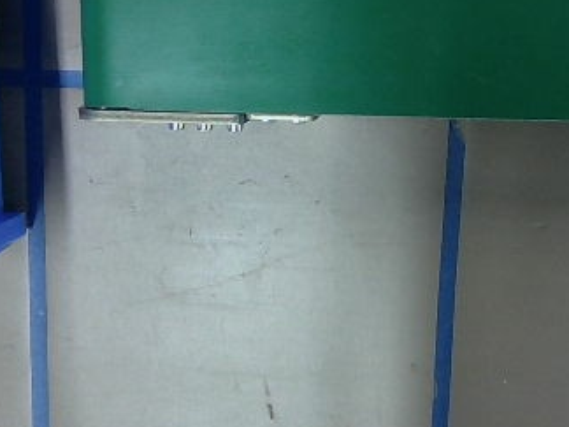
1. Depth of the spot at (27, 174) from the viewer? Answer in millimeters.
486 millimeters from the camera.
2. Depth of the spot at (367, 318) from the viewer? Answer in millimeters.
481 millimeters from the camera.
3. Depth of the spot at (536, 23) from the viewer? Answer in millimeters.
368 millimeters from the camera.
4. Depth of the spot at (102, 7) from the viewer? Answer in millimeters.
391 millimeters from the camera.
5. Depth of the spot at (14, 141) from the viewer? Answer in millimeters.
482 millimeters from the camera.
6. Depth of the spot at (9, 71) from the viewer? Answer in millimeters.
474 millimeters from the camera.
